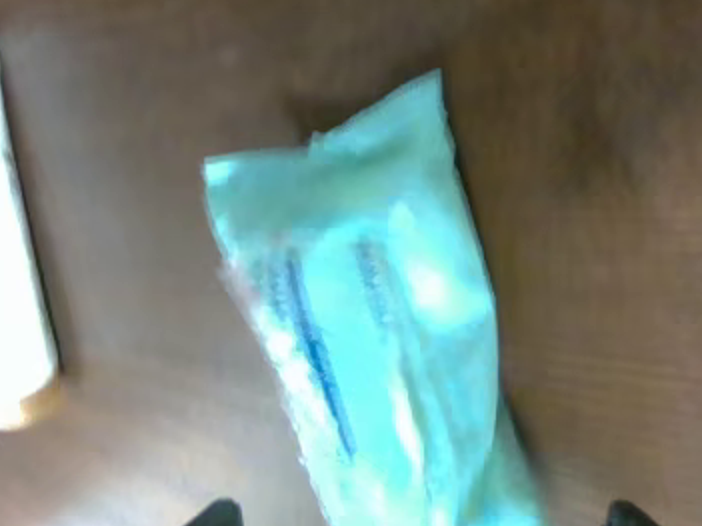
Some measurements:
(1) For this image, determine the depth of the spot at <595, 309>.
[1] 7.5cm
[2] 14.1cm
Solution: 2
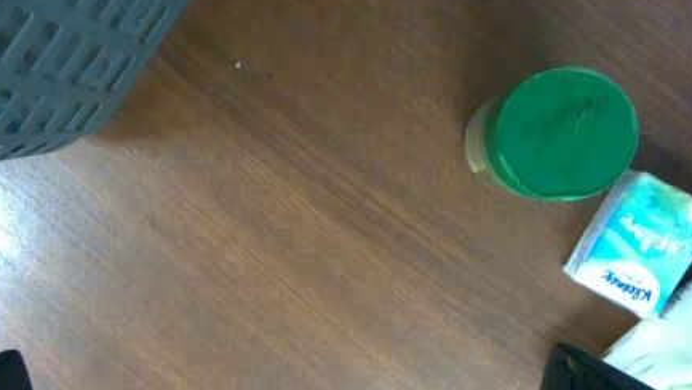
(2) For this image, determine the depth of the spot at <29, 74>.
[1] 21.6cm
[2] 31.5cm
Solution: 1
